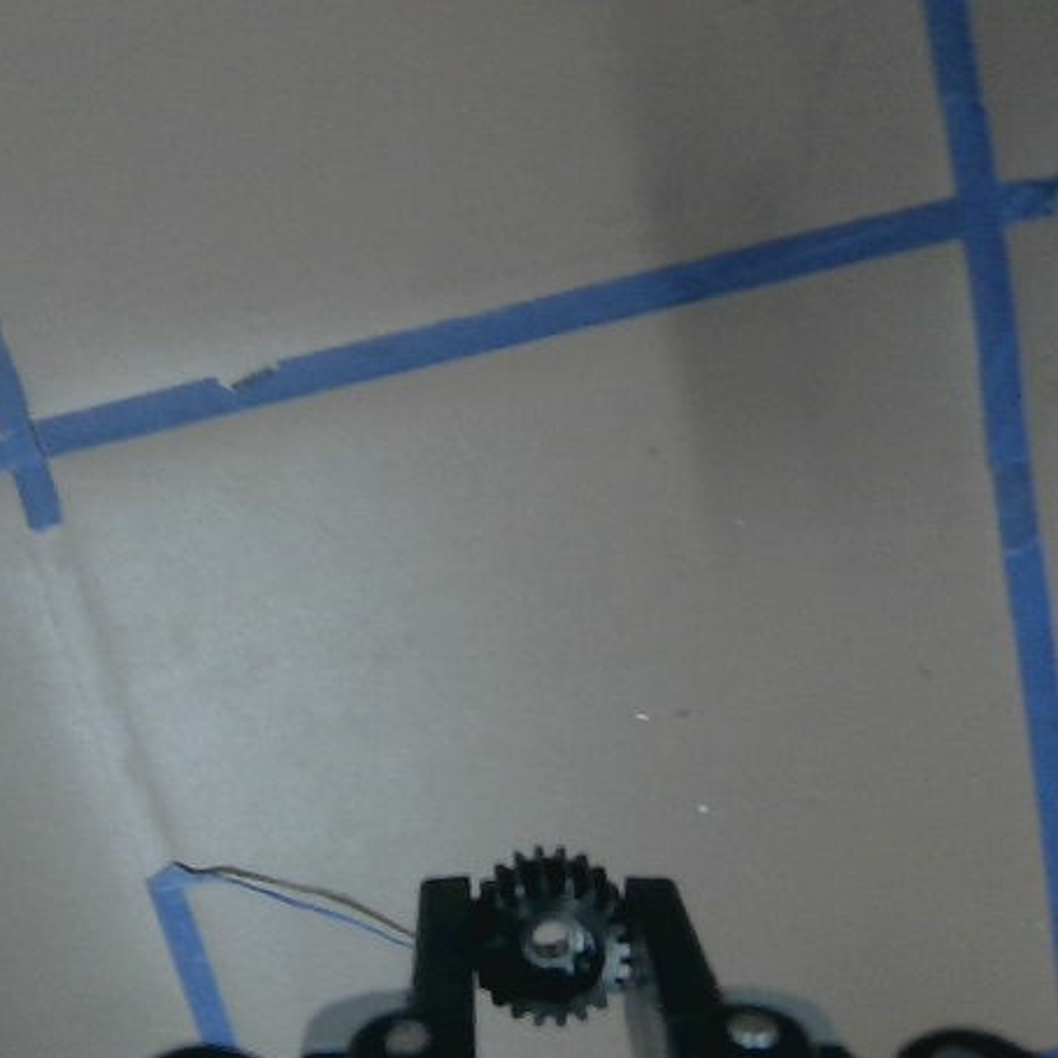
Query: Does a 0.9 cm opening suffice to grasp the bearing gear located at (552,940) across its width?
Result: No
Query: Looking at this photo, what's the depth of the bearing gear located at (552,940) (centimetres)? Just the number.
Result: 14.8
